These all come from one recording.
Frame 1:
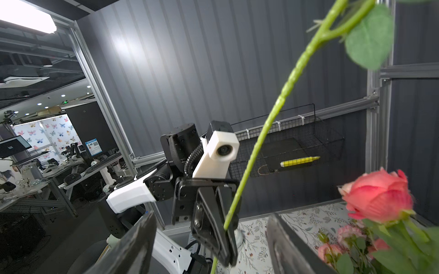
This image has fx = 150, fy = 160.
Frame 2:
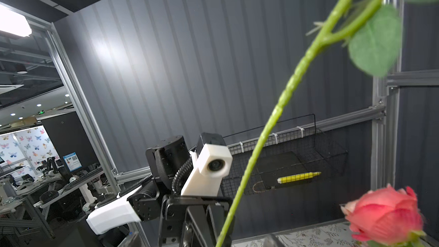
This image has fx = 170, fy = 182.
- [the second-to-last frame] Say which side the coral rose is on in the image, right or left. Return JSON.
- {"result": "right"}
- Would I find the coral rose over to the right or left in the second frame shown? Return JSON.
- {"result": "right"}
